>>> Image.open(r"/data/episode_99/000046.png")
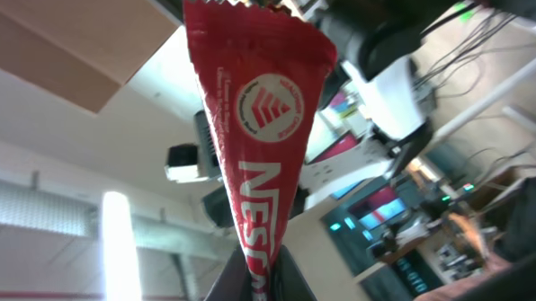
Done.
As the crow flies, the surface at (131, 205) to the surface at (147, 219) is 18 centimeters.
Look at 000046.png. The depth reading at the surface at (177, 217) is 273 centimeters.
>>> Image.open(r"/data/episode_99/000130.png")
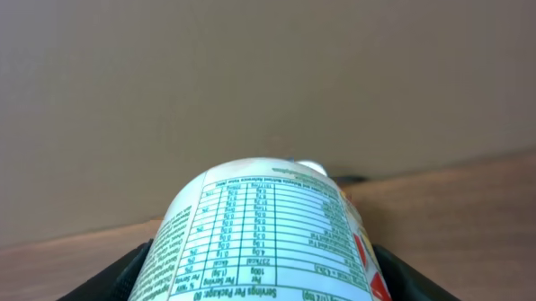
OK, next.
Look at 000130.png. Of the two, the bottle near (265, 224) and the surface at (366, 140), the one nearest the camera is the bottle near (265, 224).
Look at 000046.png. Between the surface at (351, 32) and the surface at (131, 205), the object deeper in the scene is the surface at (131, 205).
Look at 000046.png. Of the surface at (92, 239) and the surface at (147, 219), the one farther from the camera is the surface at (147, 219).
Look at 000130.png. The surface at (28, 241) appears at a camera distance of 49 centimeters.
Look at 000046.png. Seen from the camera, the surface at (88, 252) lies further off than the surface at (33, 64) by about 130 centimeters.
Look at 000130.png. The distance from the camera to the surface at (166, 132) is 33 centimeters.
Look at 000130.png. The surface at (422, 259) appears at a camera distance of 27 centimeters.
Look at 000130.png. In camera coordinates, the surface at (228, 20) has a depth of 25 centimeters.
